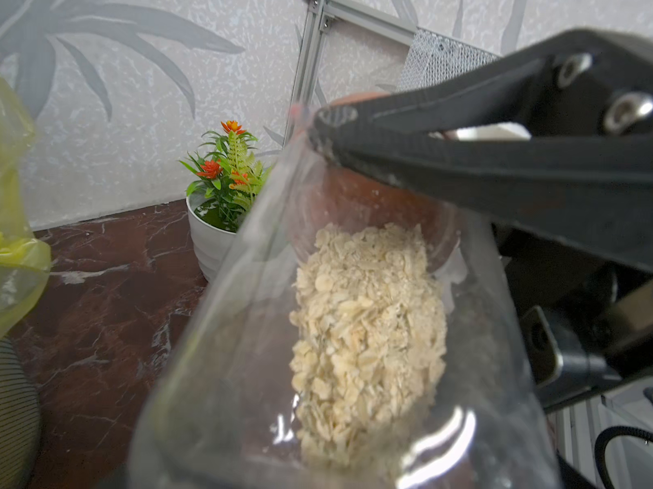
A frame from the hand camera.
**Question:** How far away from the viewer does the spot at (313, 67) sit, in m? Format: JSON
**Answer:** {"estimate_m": 0.607}

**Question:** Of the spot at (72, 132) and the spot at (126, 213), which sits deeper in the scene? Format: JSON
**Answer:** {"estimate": "spot at (126, 213)"}

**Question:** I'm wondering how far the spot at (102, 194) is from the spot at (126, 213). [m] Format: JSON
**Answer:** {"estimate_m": 0.046}

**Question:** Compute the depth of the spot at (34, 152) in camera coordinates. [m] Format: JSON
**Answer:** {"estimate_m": 0.390}

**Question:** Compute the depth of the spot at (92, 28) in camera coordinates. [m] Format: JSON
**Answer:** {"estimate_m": 0.365}

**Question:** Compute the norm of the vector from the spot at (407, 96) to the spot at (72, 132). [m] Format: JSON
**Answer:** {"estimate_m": 0.510}

